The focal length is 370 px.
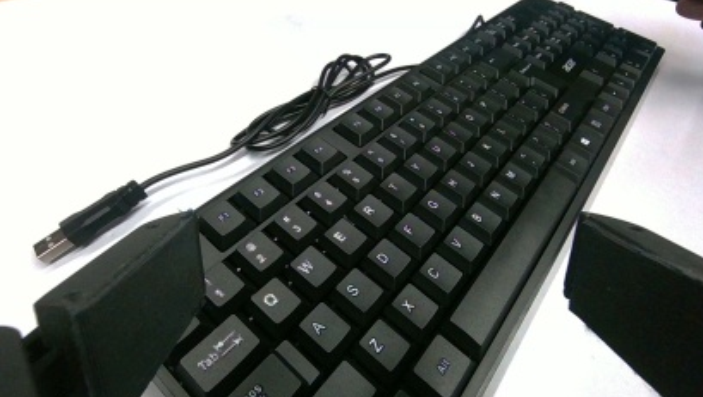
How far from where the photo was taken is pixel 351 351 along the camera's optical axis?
0.13 metres

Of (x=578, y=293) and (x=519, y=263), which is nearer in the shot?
(x=578, y=293)

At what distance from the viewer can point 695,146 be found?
0.854ft

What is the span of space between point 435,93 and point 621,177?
4.97 inches

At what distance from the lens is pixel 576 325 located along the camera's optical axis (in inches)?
6.38

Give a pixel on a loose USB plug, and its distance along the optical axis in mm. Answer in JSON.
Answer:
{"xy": [54, 246], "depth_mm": 151}

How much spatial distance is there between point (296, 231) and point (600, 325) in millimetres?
107

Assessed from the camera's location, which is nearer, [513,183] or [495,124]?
[513,183]

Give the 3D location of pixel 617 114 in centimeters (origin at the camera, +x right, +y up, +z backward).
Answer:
(17.6, 5.6, -24.6)

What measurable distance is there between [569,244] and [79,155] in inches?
10.08

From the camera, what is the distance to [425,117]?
0.687ft

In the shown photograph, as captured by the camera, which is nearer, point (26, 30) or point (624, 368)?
point (624, 368)

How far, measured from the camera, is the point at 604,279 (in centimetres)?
7.1

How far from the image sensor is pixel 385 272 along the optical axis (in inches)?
5.76

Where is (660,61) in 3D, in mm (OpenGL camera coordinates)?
(282, 126, -339)

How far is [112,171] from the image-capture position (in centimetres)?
18.8

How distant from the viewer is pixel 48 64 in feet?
0.78

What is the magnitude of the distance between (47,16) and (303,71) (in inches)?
7.68
